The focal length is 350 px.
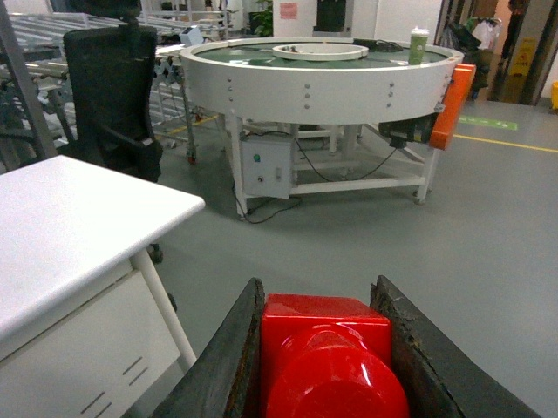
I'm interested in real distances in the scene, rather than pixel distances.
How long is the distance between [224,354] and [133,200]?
683 millimetres

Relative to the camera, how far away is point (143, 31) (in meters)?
1.418

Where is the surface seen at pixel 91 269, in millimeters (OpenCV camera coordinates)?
(-286, 76, 517)

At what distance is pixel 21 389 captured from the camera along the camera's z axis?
0.584 meters

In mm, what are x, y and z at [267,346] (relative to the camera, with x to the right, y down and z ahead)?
(-4, 29, 80)

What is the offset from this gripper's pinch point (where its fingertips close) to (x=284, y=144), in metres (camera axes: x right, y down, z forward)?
(-0.006, -0.399, 1.678)

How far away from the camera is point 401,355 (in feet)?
0.263

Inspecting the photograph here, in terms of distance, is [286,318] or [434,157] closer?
[286,318]

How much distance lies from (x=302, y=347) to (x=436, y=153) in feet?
7.499

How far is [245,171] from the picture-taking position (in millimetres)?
1894

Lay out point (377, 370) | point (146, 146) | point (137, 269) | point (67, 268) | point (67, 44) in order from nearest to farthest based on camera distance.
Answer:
point (377, 370)
point (67, 268)
point (137, 269)
point (67, 44)
point (146, 146)

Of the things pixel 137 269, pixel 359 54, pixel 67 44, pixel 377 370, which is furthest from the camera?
pixel 359 54

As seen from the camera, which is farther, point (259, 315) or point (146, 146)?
point (146, 146)

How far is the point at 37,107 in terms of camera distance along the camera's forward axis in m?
1.127

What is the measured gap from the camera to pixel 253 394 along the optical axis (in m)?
0.074

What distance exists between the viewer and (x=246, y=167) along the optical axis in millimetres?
1876

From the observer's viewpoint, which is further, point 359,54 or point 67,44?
point 359,54

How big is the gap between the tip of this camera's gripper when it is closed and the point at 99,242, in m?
0.566

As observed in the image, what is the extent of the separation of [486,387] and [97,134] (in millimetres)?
1602

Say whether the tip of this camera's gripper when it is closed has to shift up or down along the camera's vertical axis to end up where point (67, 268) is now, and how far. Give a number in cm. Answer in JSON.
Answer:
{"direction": "down", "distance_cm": 5.2}

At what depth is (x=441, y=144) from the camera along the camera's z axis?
185.4 centimetres

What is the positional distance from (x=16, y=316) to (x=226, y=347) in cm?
50.5

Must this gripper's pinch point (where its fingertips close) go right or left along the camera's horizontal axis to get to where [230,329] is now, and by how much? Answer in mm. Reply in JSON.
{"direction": "left", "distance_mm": 20}

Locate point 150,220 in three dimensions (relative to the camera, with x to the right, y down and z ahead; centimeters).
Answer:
(-23.9, 0.5, 62.7)

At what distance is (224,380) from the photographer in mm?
63

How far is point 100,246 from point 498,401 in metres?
0.600
